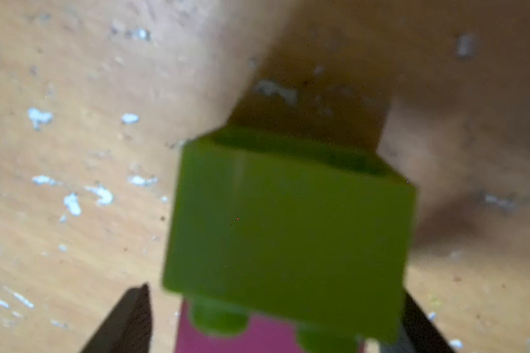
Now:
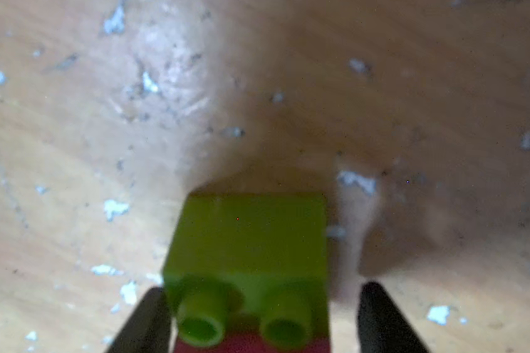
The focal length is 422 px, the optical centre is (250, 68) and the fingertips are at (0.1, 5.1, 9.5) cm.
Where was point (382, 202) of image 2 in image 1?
[307, 116]
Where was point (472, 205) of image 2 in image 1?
[406, 124]
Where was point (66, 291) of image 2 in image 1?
[14, 200]
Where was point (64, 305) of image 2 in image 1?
[16, 213]
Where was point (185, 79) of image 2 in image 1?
out of view
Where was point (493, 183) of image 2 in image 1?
[428, 98]
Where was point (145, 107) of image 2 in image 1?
[43, 5]
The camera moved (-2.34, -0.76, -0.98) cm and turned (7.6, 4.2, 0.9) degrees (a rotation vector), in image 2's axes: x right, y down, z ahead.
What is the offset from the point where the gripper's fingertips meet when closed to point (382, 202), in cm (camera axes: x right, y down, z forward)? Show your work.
Same point in image 1: (307, 116)
Lens distortion: small
With the camera's turn undone = (307, 116) rotated by (-7.6, -4.2, -0.9) degrees = (278, 173)
Parallax in x = 278 - 382 = -104 px
Pixels from centre = 278 - 250 = 28 px
Depth = (focal length · move right - pixels from centre · move ahead) / parallax = (422 · (-2.34) - 28 · (-0.98)) / (-104) = (-987.48 - (-27.44)) / (-104) = -960.04 / (-104) = 9.2 cm
Right of the camera ≈ 2.9 cm
Down from the camera ≈ 2.7 cm
From the fingertips = (right, down, depth) - fingertips = (2.9, 2.7, 9.2) - (0.1, 5.1, 9.5) = (2.8, -2.4, -0.3) cm
Between the fingers? no
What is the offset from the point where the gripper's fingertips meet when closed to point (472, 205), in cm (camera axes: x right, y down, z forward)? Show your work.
Same point in image 1: (406, 124)
Lens distortion: small
With the camera's turn undone = (406, 124) rotated by (-7.6, -4.2, -0.9) degrees = (377, 178)
Parallax in x = 377 - 472 = -95 px
Pixels from centre = 377 - 250 = 127 px
Depth = (focal length · move right - pixels from centre · move ahead) / parallax = (422 · (-2.34) - 127 · (-0.98)) / (-95) = (-987.48 - (-124.46)) / (-95) = -863.02 / (-95) = 9.1 cm
Right of the camera ≈ 4.8 cm
Down from the camera ≈ 2.7 cm
From the fingertips = (right, down, depth) - fingertips = (4.8, 2.7, 9.1) - (0.1, 5.1, 9.5) = (4.7, -2.4, -0.4) cm
Between the fingers? no
